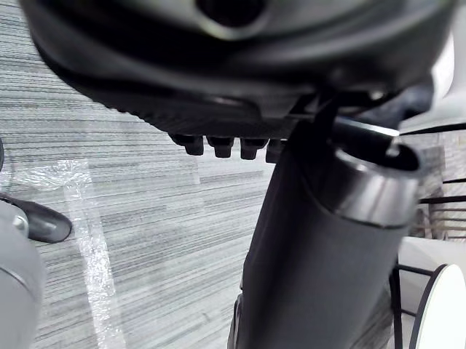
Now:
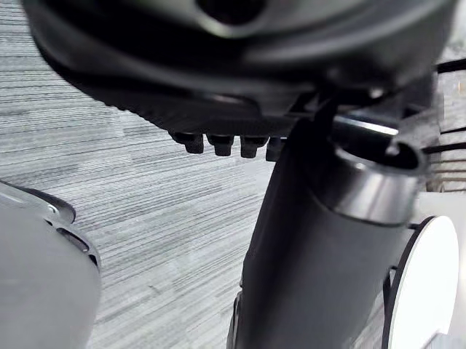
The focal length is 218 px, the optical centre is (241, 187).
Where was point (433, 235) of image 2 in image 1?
[446, 281]
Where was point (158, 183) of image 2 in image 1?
[219, 222]
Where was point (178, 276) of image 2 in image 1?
[225, 306]
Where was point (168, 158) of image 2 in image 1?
[229, 201]
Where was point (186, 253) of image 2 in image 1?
[233, 284]
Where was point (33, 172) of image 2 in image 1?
[136, 210]
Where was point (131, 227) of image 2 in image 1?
[196, 259]
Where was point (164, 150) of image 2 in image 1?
[226, 194]
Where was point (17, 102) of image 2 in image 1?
[133, 155]
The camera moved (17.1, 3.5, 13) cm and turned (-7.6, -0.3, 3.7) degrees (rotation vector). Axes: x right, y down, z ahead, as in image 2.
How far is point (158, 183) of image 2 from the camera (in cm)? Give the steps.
Match in image 1: (219, 222)
Lens distortion: small
With the camera's turn undone = (219, 222) rotated by (7.6, 0.3, -3.7) degrees = (222, 194)
Shift in x = 222 - 158 = 64 px
Pixels from centre = 222 - 241 = -19 px
Depth = (focal length * move right - pixels from centre * move ahead) / shift = (218 * 17.1 - (-19) * 13) / 64 = (3727.8 - (-247)) / 64 = 3974.8 / 64 = 62.1 cm
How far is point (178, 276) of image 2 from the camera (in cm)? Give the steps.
Match in image 1: (225, 306)
Lens distortion: small
With the camera's turn undone = (225, 306) rotated by (7.6, 0.3, -3.7) degrees = (233, 271)
Shift in x = 233 - 178 = 55 px
Pixels from centre = 233 - 241 = -8 px
Depth = (focal length * move right - pixels from centre * move ahead) / shift = (218 * 17.1 - (-8) * 13) / 55 = (3727.8 - (-104)) / 55 = 3831.8 / 55 = 69.7 cm
